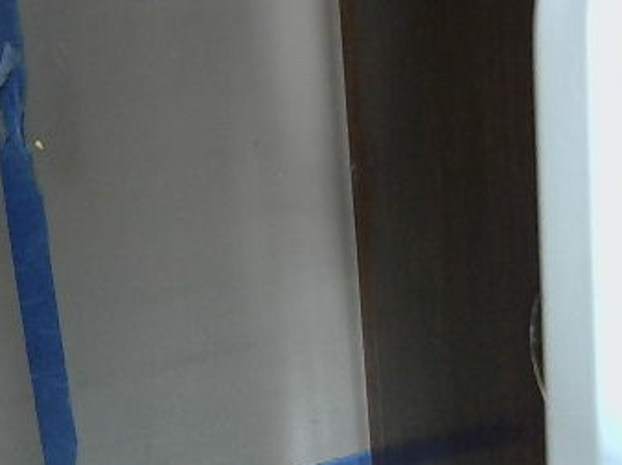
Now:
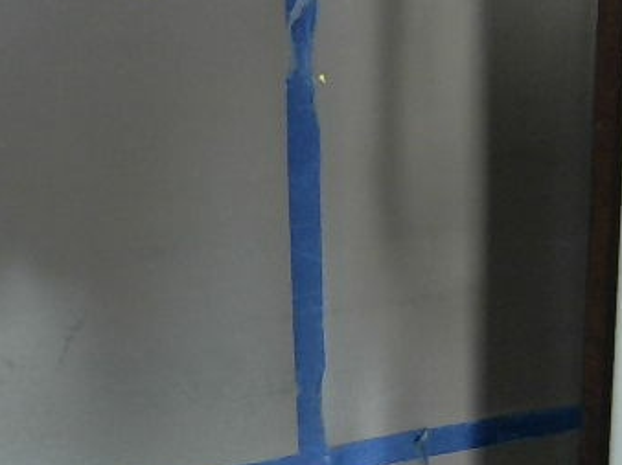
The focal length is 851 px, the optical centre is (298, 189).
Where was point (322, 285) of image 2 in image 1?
[65, 360]
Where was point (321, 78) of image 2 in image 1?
[37, 144]
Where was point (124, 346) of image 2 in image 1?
out of view
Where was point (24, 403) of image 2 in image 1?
out of view
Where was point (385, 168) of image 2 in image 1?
[122, 231]
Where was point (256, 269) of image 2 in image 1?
out of view
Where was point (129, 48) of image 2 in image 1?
out of view
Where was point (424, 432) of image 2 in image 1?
out of view
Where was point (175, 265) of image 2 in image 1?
out of view
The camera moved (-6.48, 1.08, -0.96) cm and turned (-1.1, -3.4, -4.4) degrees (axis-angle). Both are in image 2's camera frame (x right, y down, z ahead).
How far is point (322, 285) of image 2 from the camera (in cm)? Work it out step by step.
Match in image 1: (65, 360)
Lens distortion: small
Without the rotation = (65, 360) rotated by (1.1, 3.4, 4.4) degrees = (108, 325)
Shift in x = 108 − 322 = -214 px
Pixels from centre = 108 − 298 = -190 px
Depth = (focal length × move right − pixels from centre × move ahead) ÷ shift = (851 × (-6.48) − (-190) × (-0.96)) ÷ (-214) = (-5514.48 − 182.4) ÷ (-214) = -5696.88 ÷ (-214) = 26.6 cm
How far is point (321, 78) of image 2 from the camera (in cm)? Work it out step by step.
Match in image 1: (37, 144)
Lens distortion: small
Without the rotation = (37, 144) rotated by (1.1, 3.4, 4.4) degrees = (96, 111)
Shift in x = 96 − 321 = -225 px
Pixels from centre = 96 − 298 = -202 px
Depth = (focal length × move right − pixels from centre × move ahead) ÷ shift = (851 × (-6.48) − (-202) × (-0.96)) ÷ (-225) = (-5514.48 − 193.92) ÷ (-225) = -5708.4 ÷ (-225) = 25.4 cm
